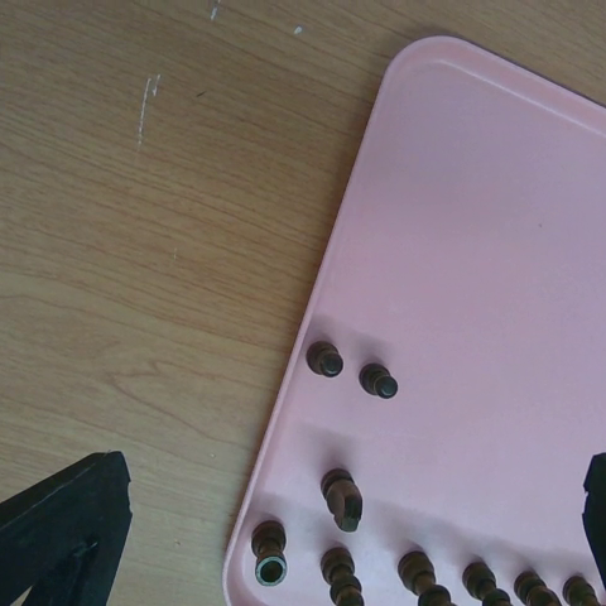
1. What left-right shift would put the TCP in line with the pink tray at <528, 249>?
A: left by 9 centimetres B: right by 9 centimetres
B
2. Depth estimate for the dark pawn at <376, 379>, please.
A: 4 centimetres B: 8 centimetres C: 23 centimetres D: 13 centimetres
C
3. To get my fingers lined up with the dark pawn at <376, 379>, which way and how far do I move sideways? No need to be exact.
Right by 1 centimetre
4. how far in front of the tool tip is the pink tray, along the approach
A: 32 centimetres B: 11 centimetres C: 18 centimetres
C
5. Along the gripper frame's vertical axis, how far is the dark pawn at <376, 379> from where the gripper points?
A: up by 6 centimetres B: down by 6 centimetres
B
